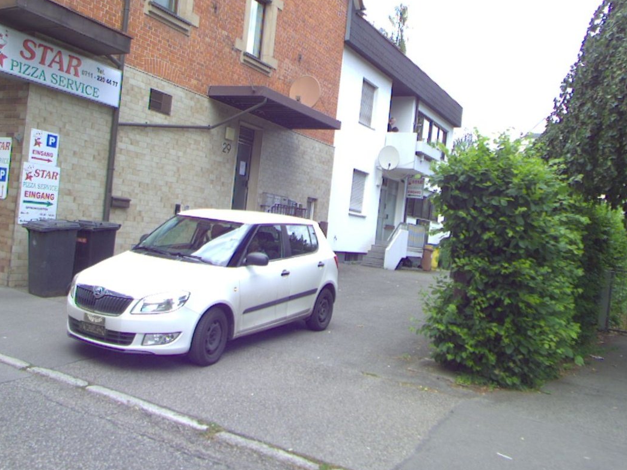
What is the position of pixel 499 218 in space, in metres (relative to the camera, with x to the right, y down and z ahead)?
(1.88, -0.16, 6.09)

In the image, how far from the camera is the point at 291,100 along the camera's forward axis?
12.6 meters

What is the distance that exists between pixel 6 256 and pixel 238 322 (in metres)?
4.58

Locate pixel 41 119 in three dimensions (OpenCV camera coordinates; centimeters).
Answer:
(-415, -168, 886)

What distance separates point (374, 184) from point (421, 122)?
5.94 metres

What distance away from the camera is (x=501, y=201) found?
235 inches

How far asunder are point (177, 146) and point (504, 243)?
741 cm

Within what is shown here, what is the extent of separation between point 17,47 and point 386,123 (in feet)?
48.2

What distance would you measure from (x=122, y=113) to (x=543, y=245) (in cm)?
734

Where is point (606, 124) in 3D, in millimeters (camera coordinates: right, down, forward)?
(3280, -1197, 6783)

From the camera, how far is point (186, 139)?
11778 mm

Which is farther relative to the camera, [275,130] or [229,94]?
[275,130]

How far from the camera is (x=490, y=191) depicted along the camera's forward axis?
243 inches

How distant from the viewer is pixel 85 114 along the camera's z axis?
9.56 meters

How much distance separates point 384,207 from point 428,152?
2556 millimetres

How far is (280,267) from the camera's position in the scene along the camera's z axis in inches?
272

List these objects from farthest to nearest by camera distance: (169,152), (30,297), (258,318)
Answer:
1. (169,152)
2. (30,297)
3. (258,318)

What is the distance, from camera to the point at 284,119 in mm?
14078

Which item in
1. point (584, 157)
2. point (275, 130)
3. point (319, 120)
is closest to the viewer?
point (584, 157)

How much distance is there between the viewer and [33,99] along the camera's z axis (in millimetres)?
8728

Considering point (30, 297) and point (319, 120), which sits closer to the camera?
point (30, 297)

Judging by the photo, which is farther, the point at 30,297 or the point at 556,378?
the point at 30,297

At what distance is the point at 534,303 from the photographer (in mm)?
5765
